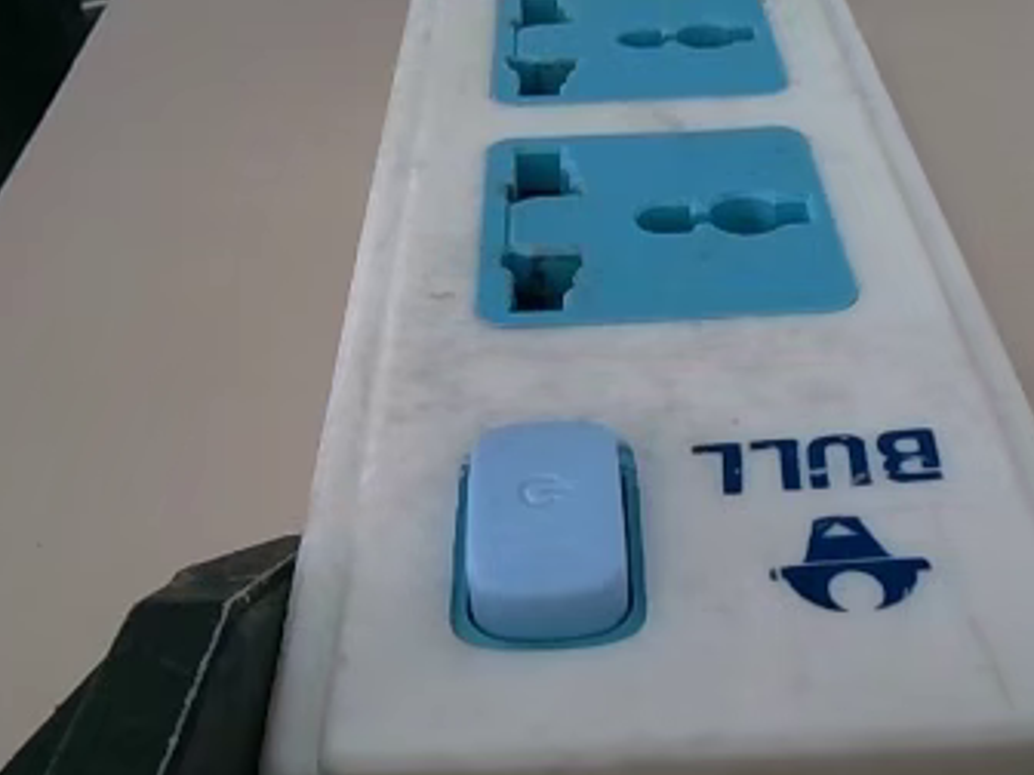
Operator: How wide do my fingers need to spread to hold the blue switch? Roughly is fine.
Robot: 0.01 m
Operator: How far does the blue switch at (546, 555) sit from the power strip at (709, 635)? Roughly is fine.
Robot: 0.01 m
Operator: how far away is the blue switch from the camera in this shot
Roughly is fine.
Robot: 0.08 m
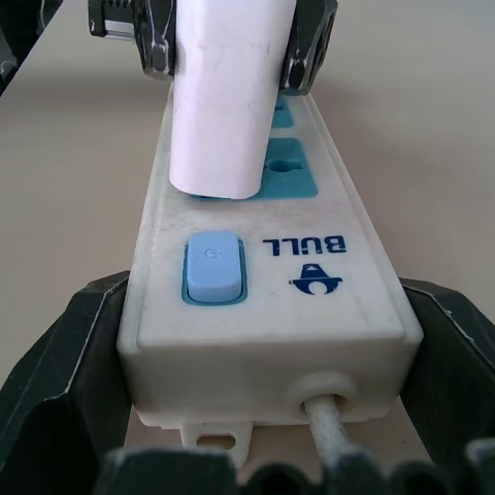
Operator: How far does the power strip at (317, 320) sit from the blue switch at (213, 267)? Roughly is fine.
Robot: 0.02 m
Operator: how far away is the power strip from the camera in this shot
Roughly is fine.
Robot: 0.07 m
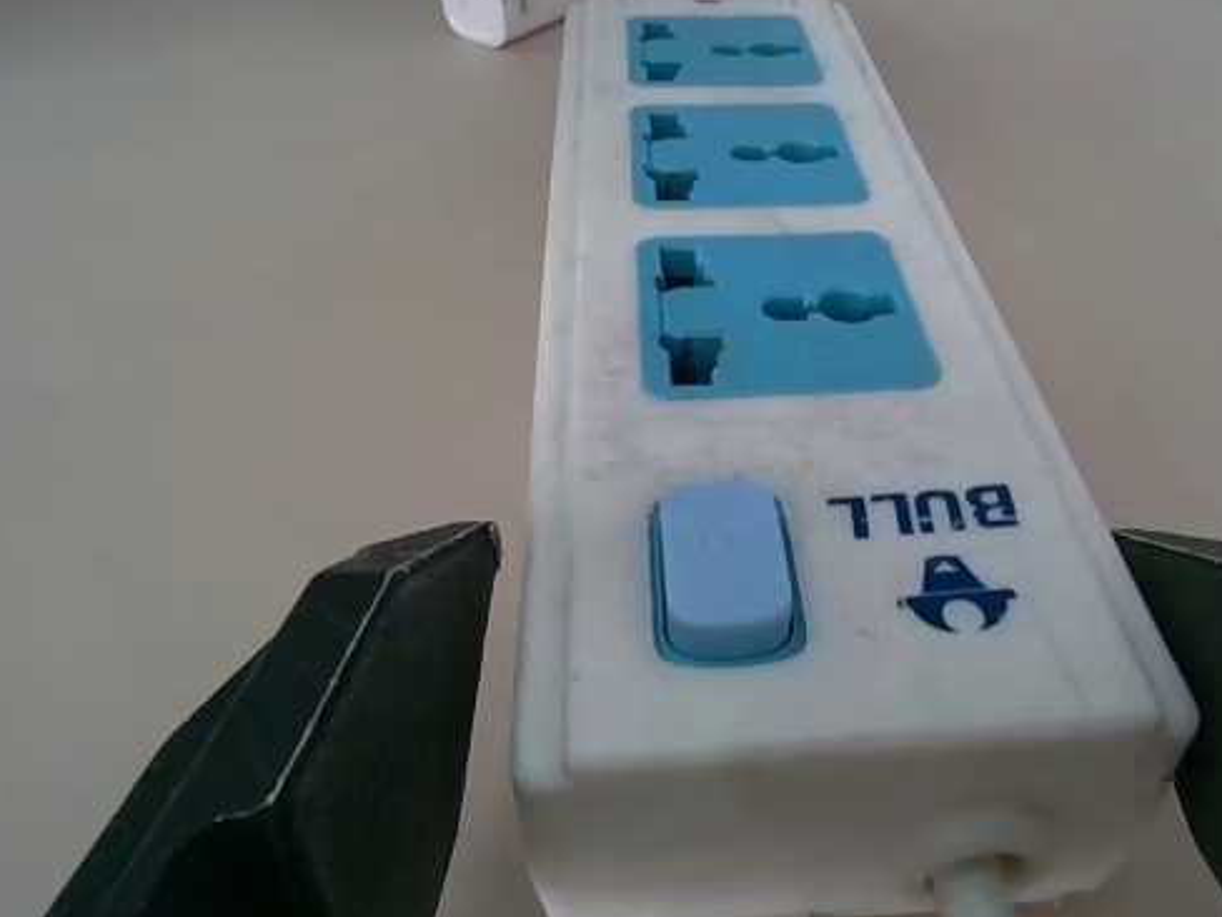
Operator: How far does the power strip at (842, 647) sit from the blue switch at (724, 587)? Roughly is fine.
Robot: 0.01 m
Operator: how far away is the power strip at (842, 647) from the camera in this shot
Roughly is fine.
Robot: 0.08 m
